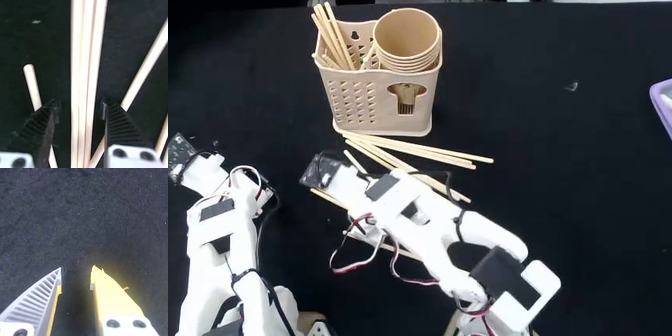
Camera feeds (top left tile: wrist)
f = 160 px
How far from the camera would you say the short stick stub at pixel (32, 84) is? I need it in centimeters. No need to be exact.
~11 cm.
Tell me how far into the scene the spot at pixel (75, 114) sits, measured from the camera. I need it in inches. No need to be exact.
~5 in.
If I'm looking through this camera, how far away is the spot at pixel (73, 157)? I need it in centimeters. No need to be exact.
~14 cm.
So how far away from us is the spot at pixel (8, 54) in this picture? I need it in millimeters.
~105 mm.
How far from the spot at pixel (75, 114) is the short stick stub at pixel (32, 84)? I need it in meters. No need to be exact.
~0.04 m.
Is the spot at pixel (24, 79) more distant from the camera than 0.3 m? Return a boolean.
False
